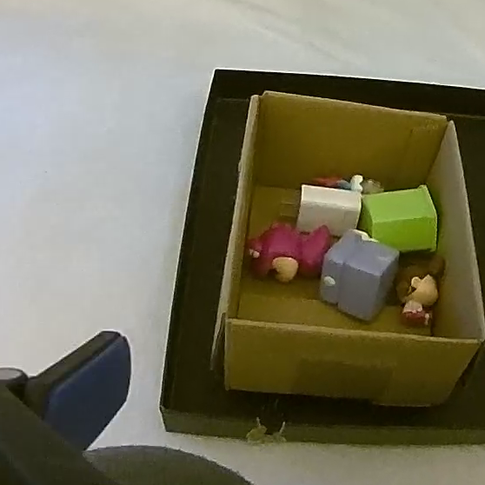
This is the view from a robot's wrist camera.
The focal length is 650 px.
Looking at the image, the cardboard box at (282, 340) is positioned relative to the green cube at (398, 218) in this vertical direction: down.
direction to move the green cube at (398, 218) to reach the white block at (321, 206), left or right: left
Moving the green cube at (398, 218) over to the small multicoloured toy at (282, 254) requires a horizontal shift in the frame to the left.
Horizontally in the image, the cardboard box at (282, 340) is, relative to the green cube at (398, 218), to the left.
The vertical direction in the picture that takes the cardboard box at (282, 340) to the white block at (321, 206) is up.
